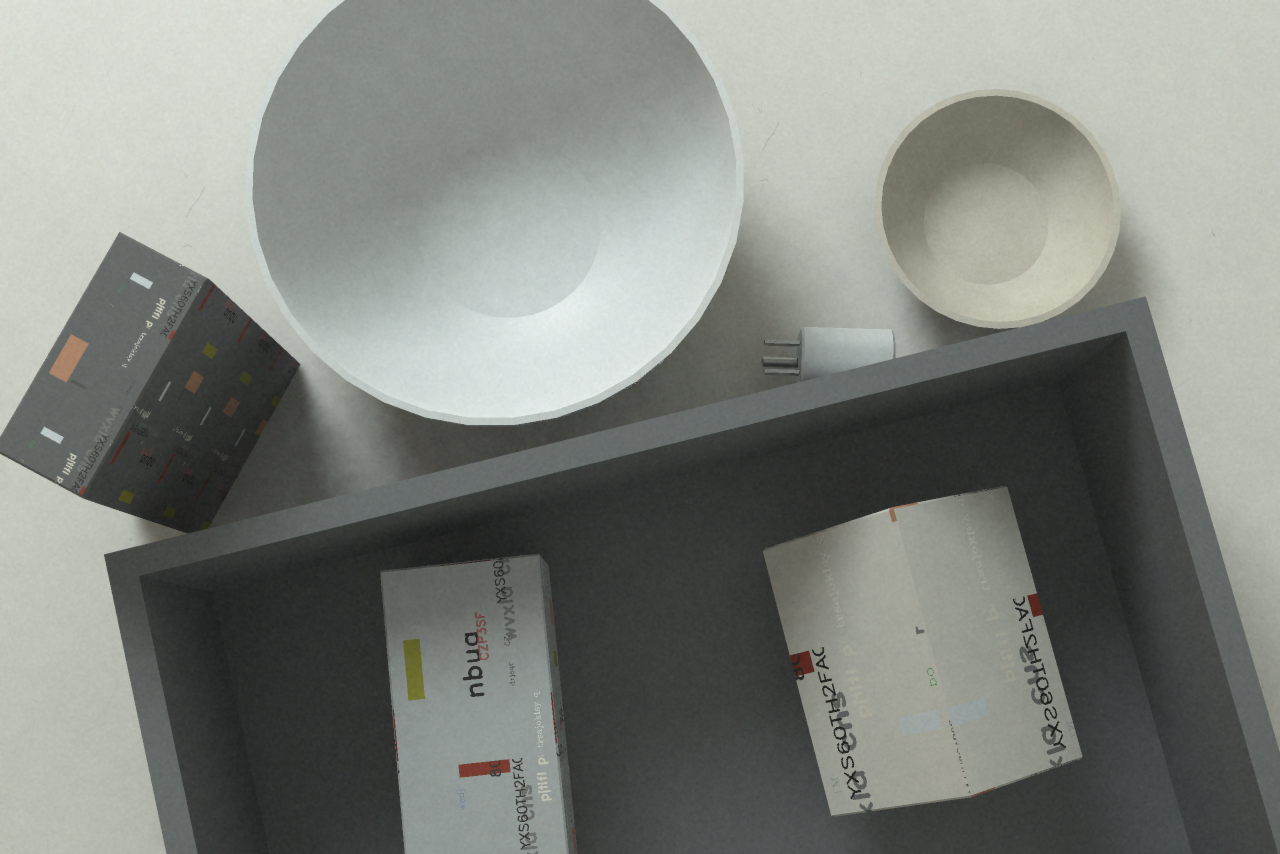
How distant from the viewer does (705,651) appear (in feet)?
2.60

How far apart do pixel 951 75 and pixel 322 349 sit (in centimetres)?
31.1

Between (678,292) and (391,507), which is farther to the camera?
(678,292)

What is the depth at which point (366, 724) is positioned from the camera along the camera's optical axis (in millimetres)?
790

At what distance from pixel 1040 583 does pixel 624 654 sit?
0.18m

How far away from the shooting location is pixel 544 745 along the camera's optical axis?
71.5 centimetres

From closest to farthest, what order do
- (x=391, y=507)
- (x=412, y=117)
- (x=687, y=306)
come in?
1. (x=391, y=507)
2. (x=687, y=306)
3. (x=412, y=117)

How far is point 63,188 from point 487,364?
209 mm

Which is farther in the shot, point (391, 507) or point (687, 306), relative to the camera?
point (687, 306)

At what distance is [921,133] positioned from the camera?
80.3 cm

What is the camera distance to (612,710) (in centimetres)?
79.0

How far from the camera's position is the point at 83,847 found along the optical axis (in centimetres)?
78.6

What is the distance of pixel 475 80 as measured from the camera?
2.674 feet

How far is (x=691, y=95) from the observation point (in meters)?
0.77

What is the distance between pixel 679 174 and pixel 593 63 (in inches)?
2.44

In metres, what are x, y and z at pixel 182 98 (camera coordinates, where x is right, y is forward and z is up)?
(-0.206, 0.832, 0.148)

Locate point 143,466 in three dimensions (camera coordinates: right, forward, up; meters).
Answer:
(-0.182, 0.678, -0.014)

